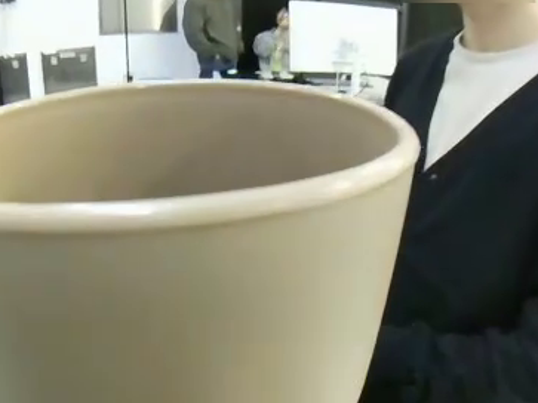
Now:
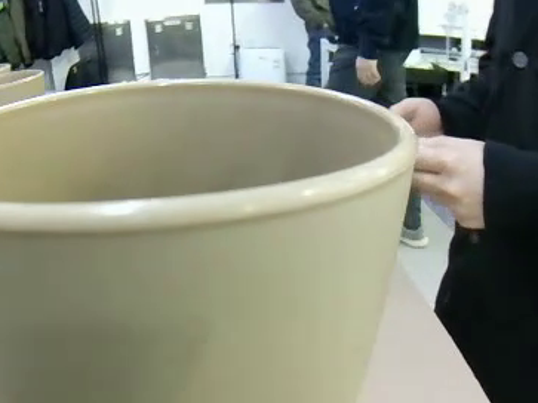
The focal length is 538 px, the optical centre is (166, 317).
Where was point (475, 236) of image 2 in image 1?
hidden
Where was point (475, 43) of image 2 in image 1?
[364, 79]
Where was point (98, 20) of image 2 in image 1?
out of view
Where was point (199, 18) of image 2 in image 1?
[94, 50]
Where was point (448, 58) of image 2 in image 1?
[337, 91]
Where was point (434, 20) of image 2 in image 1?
[325, 57]
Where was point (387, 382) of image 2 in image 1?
out of view
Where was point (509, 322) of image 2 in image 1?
out of view
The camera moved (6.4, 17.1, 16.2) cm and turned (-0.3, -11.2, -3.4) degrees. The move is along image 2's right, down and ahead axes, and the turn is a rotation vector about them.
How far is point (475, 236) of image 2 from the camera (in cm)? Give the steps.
Same point in image 1: hidden, so can't triangulate
Depth by eye: about 49.0 cm
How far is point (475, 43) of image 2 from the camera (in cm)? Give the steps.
Same point in image 1: (364, 79)
Lens distortion: too large to triangulate
Depth by eye: about 237.2 cm
